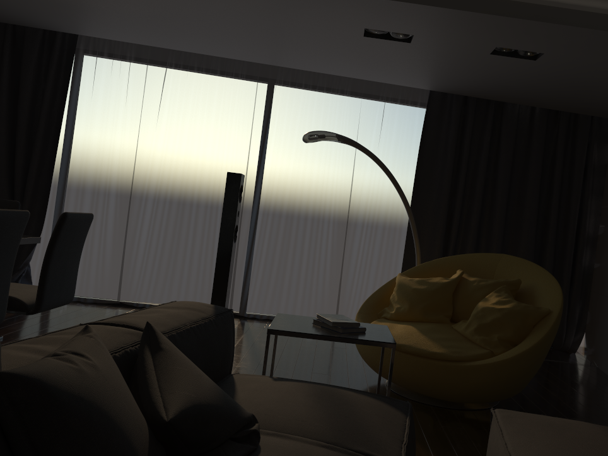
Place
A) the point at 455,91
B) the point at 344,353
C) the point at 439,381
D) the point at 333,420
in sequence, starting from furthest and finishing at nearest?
1. the point at 455,91
2. the point at 344,353
3. the point at 439,381
4. the point at 333,420

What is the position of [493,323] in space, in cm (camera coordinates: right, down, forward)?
(121, 62, 346)

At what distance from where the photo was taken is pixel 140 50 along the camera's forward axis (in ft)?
18.8

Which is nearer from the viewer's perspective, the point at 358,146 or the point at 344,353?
the point at 358,146

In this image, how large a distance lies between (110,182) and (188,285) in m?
1.27

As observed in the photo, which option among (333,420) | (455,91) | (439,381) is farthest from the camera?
(455,91)

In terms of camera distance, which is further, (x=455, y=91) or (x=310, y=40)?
(x=455, y=91)

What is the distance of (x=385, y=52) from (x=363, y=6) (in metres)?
0.88

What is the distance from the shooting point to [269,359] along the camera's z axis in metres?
4.26

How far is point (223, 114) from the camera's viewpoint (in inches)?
226

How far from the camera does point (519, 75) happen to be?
4454mm

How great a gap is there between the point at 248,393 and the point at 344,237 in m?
3.87

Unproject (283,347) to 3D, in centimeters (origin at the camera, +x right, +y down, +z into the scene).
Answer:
(-17, 100, 469)

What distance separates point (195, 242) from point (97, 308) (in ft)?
3.57

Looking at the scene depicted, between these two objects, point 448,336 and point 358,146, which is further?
point 358,146

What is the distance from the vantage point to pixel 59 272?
3276 mm

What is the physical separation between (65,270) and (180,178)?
255 centimetres

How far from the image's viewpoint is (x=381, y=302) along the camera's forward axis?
432 centimetres

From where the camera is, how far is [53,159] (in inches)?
220

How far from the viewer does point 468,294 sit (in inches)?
153

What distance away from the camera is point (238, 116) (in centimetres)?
577

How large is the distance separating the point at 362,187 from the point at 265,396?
4073mm

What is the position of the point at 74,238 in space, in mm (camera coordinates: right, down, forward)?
(-1305, 56, 3333)
